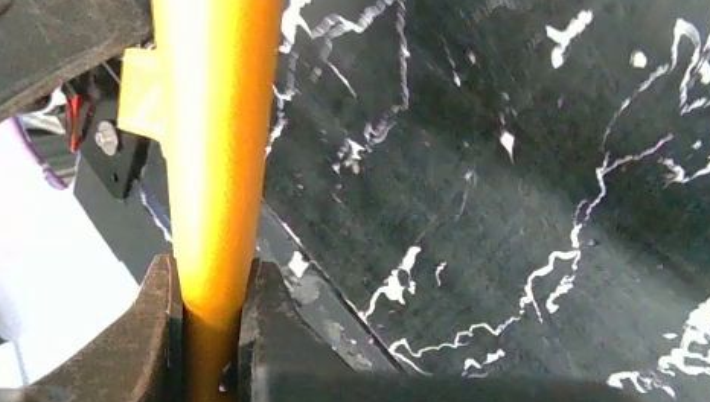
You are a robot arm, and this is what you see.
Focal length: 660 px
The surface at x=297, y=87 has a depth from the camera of 10.3 in.
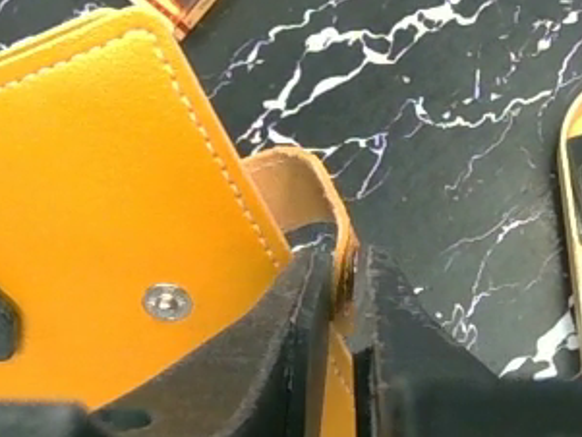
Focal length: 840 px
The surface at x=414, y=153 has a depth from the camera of 18.8 in.
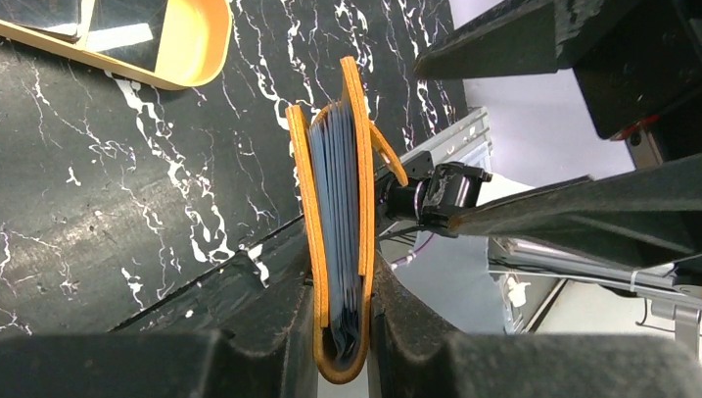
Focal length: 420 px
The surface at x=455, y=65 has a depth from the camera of 6.7 in.
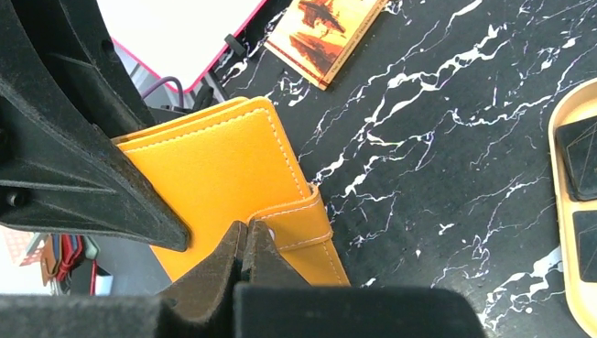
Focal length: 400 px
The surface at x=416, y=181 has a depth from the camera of 15.8 in.
